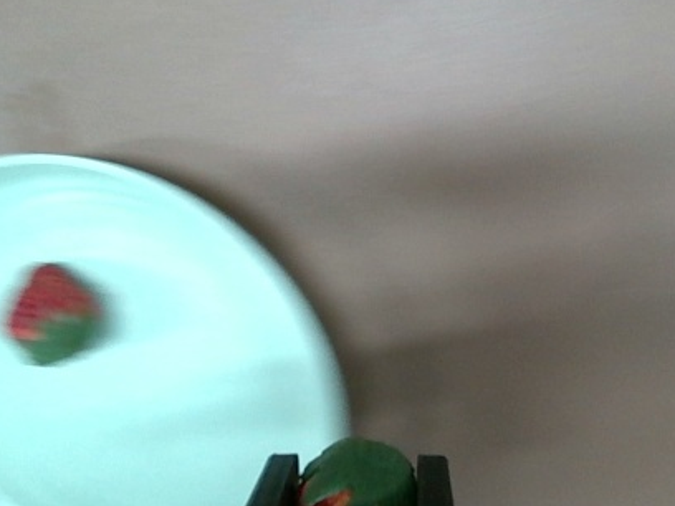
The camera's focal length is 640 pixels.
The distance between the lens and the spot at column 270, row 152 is 238 millimeters.
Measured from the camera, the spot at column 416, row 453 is 259 millimeters away.
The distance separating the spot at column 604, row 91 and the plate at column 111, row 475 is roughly 248 millimeters.
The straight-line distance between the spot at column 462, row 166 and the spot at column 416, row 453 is 118 millimeters.
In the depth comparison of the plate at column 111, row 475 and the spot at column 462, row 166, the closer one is the spot at column 462, row 166.
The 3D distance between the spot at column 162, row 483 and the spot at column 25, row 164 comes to 139 millimeters.
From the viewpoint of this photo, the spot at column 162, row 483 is 275 millimeters away.
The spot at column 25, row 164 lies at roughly 231 millimeters from the camera.
